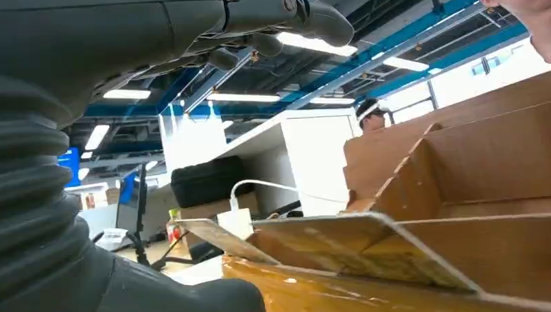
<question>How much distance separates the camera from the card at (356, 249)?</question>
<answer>The depth is 8.0 centimetres.</answer>
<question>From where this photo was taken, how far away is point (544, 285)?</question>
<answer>Approximately 8.4 centimetres.</answer>
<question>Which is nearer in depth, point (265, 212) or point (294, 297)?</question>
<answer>Point (294, 297) is nearer the lens.</answer>
